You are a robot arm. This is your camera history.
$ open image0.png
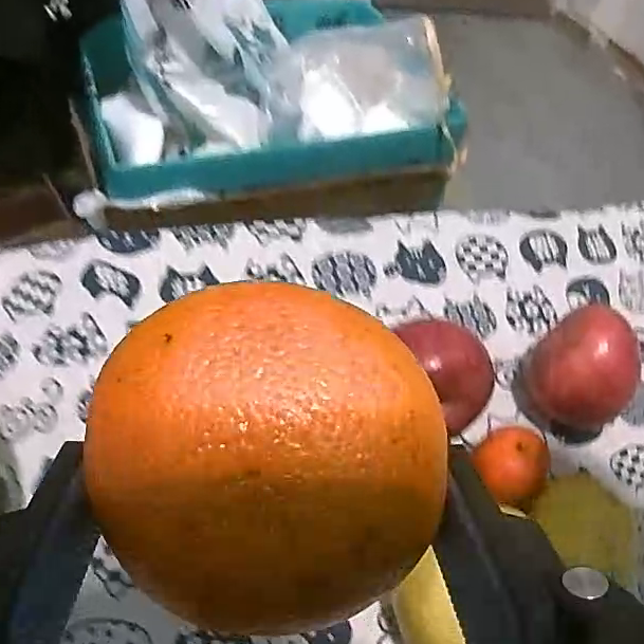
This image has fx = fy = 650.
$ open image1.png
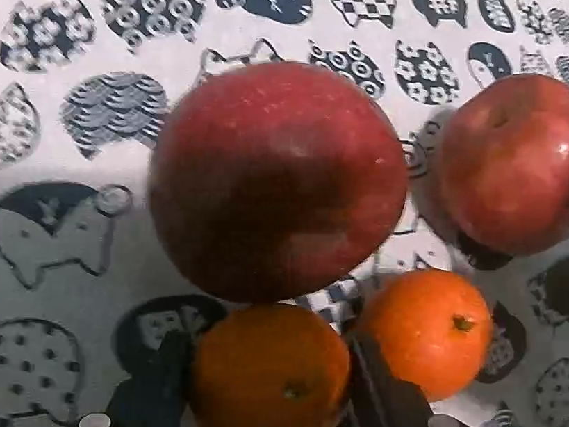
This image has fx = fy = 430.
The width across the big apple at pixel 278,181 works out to 7 centimeters.
